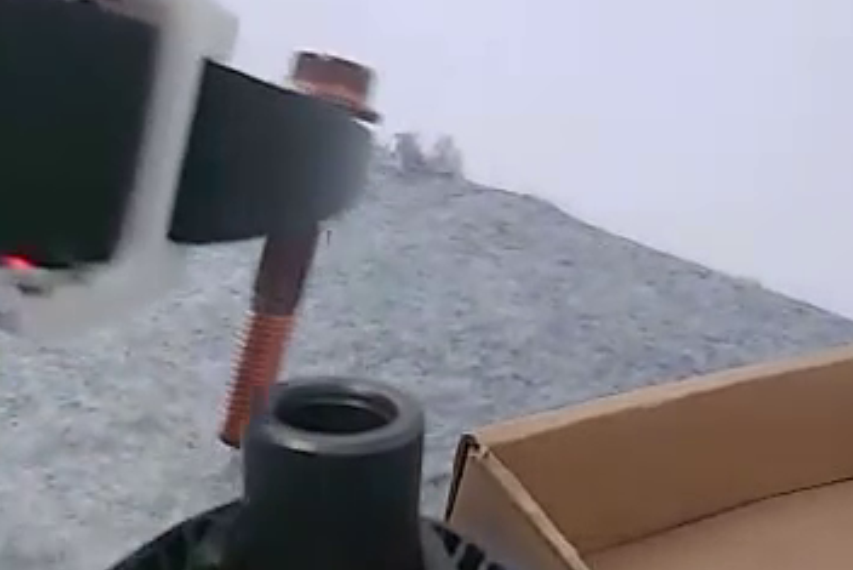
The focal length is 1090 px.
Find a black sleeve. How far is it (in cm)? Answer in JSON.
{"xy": [330, 457], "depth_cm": 10.8}
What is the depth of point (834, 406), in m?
0.312
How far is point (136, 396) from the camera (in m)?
0.322
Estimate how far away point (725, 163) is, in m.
0.501
